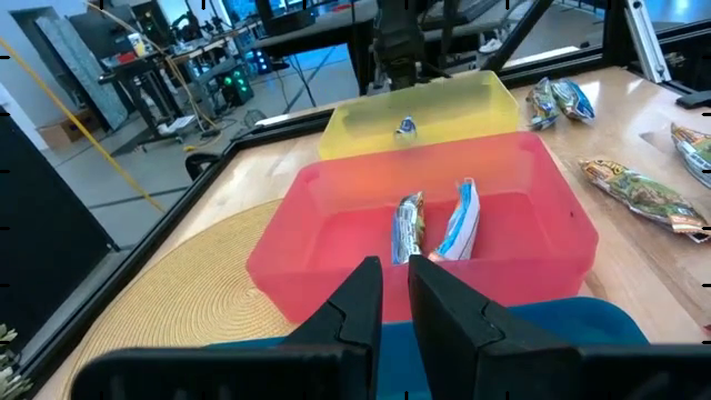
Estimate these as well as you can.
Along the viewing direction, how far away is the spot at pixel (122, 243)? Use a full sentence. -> The z-distance from the camera to the spot at pixel (122, 243) is 2.64 meters.
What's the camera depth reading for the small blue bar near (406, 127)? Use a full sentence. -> Seen from the camera, the small blue bar near (406, 127) lies at a depth of 0.57 meters.
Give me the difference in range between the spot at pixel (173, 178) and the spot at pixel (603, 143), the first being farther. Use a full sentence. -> The difference in camera distance, the spot at pixel (173, 178) minus the spot at pixel (603, 143), is 3.05 meters.
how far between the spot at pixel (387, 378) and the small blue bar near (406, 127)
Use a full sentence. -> The segment joining the spot at pixel (387, 378) and the small blue bar near (406, 127) has a length of 0.42 meters.
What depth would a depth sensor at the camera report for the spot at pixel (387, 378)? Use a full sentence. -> The spot at pixel (387, 378) appears at a camera distance of 0.23 meters.
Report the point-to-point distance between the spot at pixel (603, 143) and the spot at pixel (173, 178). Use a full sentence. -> The straight-line distance between the spot at pixel (603, 143) and the spot at pixel (173, 178) is 3.70 meters.
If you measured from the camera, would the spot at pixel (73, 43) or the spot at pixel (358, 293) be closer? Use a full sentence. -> The spot at pixel (73, 43) and the spot at pixel (358, 293) differ in depth, and the closer of them is the spot at pixel (358, 293).
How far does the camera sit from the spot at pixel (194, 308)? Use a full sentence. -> The spot at pixel (194, 308) has a depth from the camera of 0.38 meters.
